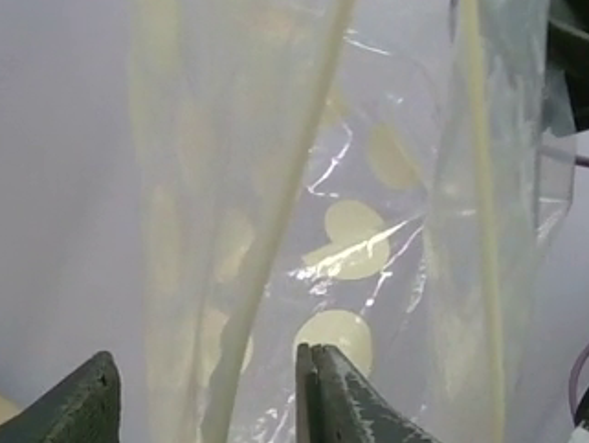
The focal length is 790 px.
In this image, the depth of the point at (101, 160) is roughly 87.2 cm.
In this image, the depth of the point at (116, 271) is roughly 87.6 cm.
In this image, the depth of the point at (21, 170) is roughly 89.4 cm.
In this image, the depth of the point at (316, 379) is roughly 12.2 cm.
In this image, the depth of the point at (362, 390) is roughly 11.9 cm.
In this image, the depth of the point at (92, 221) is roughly 87.8 cm.
